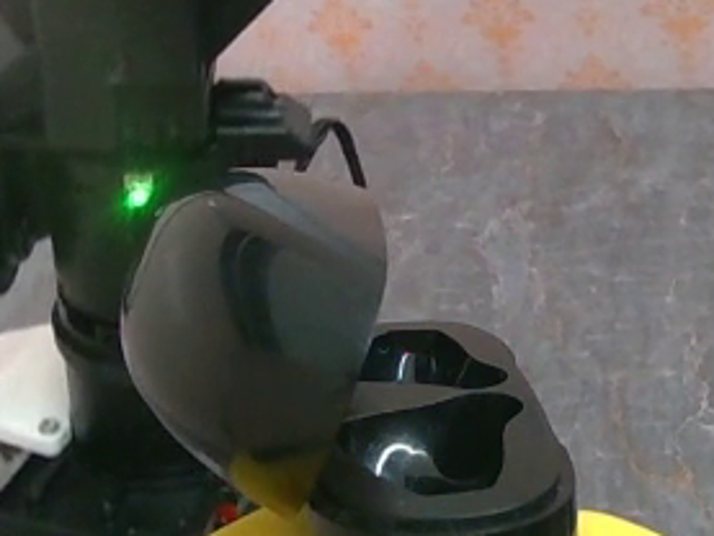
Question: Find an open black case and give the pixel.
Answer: (431, 467)

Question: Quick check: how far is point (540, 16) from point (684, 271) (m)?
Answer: 0.303

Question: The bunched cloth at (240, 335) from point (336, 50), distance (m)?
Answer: can't see any bunched cloth

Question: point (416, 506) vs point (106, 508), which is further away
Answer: point (106, 508)

